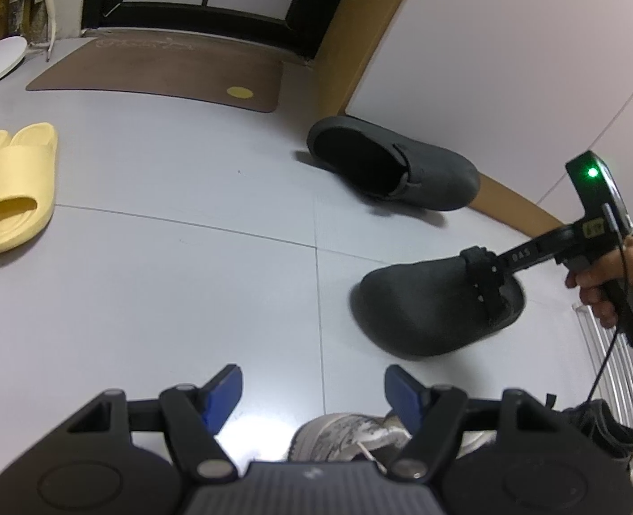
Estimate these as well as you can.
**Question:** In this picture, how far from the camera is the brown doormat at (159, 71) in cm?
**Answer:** ~58.5 cm

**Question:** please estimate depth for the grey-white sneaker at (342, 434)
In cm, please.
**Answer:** ~20.8 cm

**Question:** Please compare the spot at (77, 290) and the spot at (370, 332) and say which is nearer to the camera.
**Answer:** The spot at (77, 290)

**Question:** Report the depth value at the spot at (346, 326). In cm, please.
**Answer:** ~36.3 cm

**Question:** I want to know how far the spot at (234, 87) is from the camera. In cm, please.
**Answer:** ~62.3 cm

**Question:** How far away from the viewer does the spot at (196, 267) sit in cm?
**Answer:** ~33.9 cm

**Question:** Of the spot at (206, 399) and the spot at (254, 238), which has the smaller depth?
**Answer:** The spot at (206, 399)

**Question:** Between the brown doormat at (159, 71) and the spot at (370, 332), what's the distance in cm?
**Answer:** ~68.0 cm

